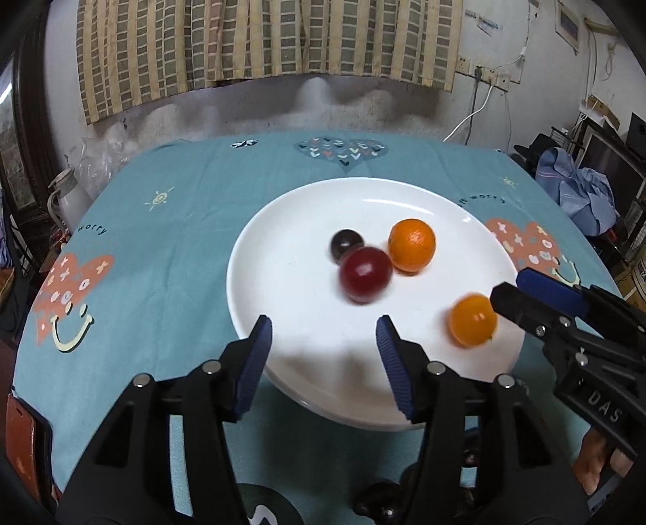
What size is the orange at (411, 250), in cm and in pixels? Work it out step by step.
Actual span ≈ 4.6 cm
Edges: (411, 218), (411, 272)
Apparent span = 272 - 218 = 54 px
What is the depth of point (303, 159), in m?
0.348
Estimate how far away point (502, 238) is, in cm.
25.8
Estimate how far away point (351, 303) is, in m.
0.197
